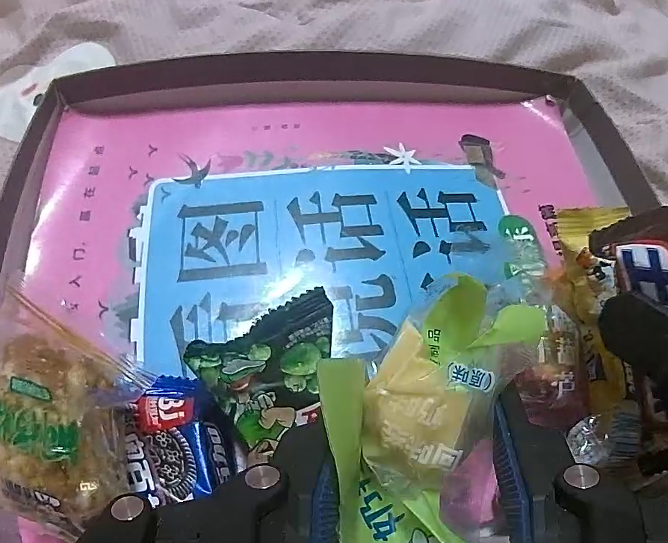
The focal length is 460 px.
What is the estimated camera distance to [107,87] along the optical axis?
206mm

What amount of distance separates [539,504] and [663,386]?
5.2 cm

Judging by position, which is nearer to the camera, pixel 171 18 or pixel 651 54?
pixel 171 18

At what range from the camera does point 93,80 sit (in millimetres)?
201

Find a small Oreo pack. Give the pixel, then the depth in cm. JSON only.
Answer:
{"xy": [175, 447], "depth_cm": 12.7}

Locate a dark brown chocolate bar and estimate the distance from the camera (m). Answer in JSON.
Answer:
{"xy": [654, 267], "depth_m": 0.106}

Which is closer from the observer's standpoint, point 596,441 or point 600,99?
point 596,441

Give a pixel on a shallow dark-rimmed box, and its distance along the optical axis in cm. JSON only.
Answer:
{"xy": [317, 69], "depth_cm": 22.4}

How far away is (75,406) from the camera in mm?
98

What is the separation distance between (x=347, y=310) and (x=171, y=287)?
2.81 inches

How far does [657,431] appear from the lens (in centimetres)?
10.8

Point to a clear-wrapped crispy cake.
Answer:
(41, 417)

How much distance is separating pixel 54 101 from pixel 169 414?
17.2 cm

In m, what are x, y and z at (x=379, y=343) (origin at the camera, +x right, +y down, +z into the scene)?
(0.017, 0.027, 0.173)

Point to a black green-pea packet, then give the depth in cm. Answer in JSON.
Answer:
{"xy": [265, 357], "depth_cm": 13.5}

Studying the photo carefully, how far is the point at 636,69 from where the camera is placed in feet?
0.884

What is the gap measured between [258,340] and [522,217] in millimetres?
143

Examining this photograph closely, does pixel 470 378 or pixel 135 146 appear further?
pixel 135 146

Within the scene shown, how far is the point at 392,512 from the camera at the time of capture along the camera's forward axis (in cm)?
9.7

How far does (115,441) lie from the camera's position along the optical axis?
11.1 cm

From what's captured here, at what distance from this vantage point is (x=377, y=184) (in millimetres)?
211

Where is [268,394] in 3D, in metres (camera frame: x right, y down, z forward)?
(-0.020, 0.035, 0.128)
